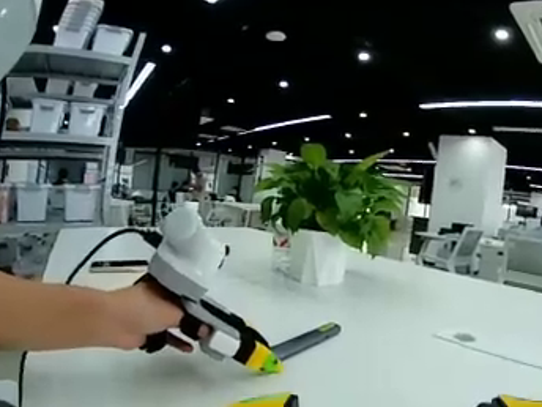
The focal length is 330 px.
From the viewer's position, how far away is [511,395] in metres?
0.253

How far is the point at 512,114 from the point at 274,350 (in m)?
5.087

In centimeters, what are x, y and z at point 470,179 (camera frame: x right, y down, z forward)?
(283.3, -42.7, 417.4)

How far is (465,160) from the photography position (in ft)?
13.983

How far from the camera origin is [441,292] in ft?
2.410

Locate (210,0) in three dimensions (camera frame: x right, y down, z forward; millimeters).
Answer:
(-663, -1689, 2426)

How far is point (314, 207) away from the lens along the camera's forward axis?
705 mm

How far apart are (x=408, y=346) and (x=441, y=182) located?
4824mm

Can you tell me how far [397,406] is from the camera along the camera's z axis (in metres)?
0.267

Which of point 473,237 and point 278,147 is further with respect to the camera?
point 278,147

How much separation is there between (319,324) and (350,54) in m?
3.672

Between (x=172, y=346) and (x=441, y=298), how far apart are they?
0.625 m

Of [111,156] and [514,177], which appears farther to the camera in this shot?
[514,177]

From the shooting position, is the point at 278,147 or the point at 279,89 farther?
the point at 278,147

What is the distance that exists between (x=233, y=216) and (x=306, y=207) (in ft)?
17.287

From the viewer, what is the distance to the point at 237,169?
583.5cm

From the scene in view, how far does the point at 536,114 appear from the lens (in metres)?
3.527

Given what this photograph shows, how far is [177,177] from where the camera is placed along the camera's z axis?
5853 millimetres

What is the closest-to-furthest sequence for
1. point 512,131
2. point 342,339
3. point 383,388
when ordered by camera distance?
point 383,388
point 342,339
point 512,131

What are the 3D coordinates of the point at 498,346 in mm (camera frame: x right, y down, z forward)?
(345, 223, 391)

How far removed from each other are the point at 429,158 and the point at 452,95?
127.9 cm

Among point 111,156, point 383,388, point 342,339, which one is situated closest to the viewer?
point 383,388

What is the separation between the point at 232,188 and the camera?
5855 mm
